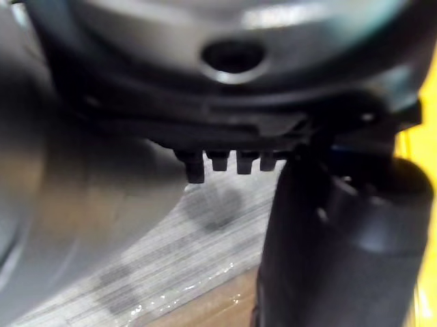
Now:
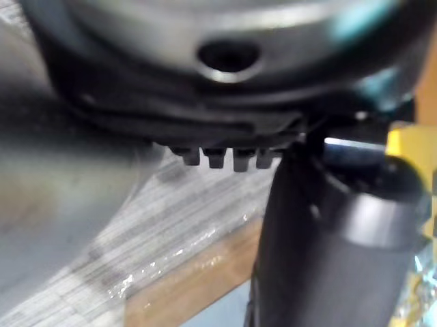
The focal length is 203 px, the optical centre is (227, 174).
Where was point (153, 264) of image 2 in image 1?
[163, 296]
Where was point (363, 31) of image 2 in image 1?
moved
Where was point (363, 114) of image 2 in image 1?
moved
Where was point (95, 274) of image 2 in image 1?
[105, 301]
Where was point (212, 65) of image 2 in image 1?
moved
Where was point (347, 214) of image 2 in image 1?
moved
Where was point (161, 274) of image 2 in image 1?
[170, 309]
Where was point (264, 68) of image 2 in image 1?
moved
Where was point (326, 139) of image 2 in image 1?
moved
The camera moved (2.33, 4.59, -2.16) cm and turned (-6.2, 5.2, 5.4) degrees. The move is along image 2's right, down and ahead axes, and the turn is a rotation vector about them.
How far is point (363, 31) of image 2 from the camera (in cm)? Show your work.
In image 1: it moved, so can't triangulate
Depth ≈ 3.7 cm
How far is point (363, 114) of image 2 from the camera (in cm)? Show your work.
In image 1: it moved, so can't triangulate
Depth ≈ 4.9 cm
